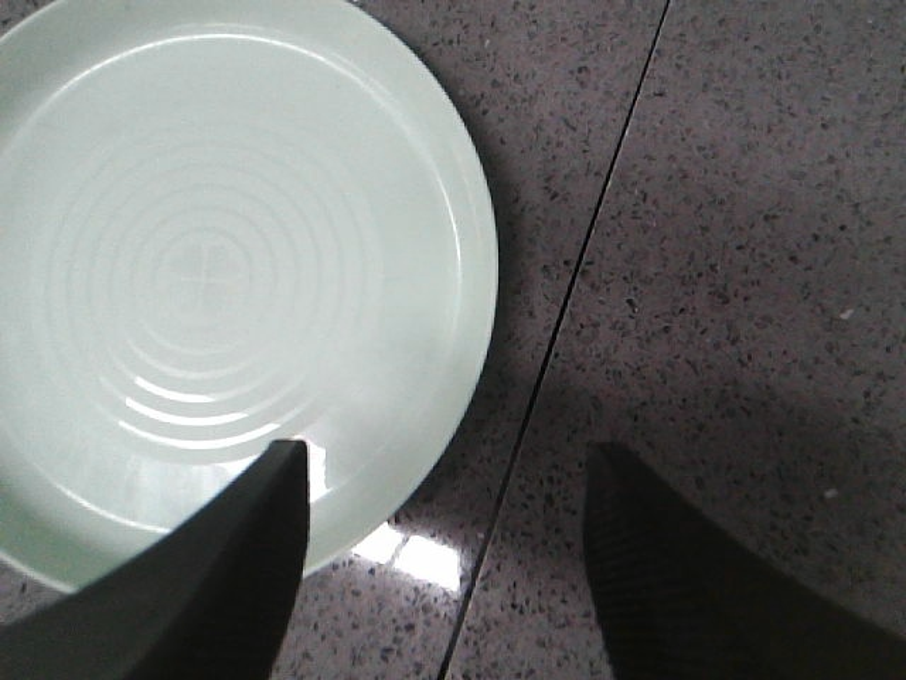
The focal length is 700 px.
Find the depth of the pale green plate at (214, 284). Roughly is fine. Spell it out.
twenty-three centimetres
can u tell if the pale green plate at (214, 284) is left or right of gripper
left
